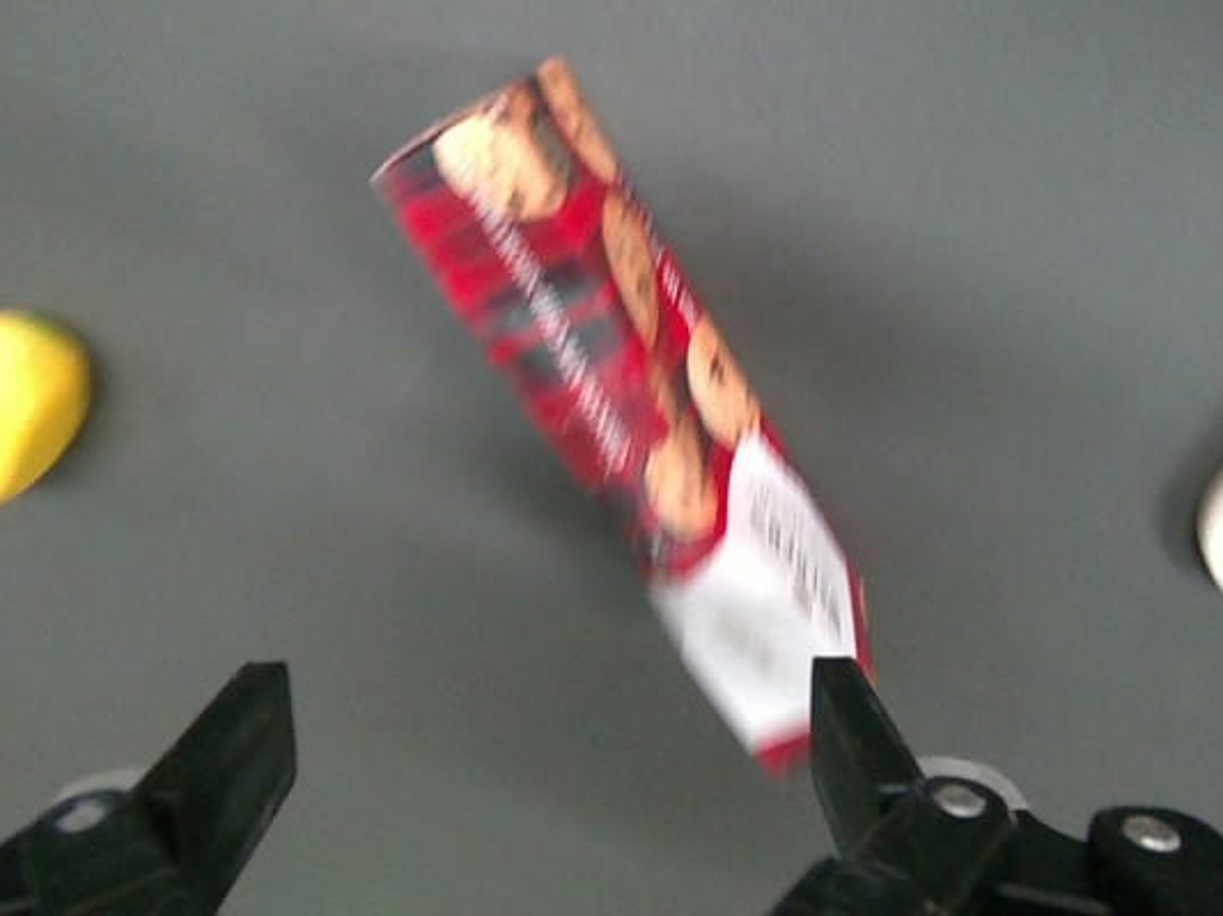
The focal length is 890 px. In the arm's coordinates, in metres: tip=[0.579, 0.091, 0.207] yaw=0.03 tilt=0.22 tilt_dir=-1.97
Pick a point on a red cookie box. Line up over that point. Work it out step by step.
Red cookie box: pixel (627, 435)
Spot straight below the gripper: (594, 447)
Error right in the picture ≈ 0.009 m
Error up in the picture ≈ 0.003 m
Picture right, in the arm's axes = (cos(yaw), sin(yaw)) = (cos(0.03), sin(0.03)) = (1.000, 0.030)
Picture up, in the arm's axes = (-sin(yaw), cos(yaw)) = (-0.030, 1.000)
Move = error right * picture right + error up * picture up = 0.009 * (1.000, 0.030) + 0.003 * (-0.030, 1.000) = (0.009, 0.003) m
Target = tip + move = (0.579, 0.091) + (0.009, 0.003) = (0.588, 0.094) m
Distance to move = sqrt(0.009^2 + 0.003^2) = 0.009 m
Lined up before the move (within 0.02 m)? 0.009 < 0.02, so yes
